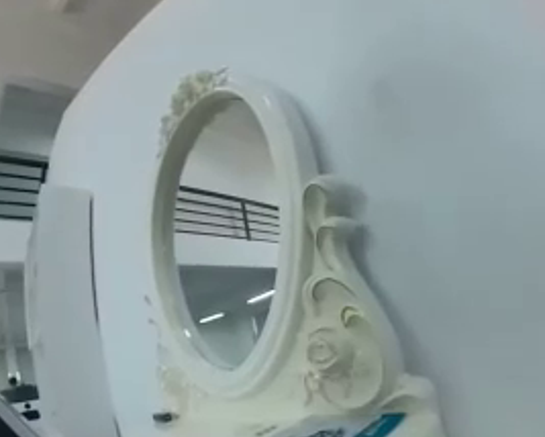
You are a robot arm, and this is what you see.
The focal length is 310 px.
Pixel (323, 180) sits 0.411 metres from the camera.
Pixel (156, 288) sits 0.737 metres from the camera.
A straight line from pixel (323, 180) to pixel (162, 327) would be 0.530 metres long.
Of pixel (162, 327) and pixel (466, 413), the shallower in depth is pixel (466, 413).
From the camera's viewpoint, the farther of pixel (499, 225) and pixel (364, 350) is pixel (364, 350).
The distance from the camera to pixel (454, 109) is 0.355 metres.
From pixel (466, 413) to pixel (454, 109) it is 0.392 metres.
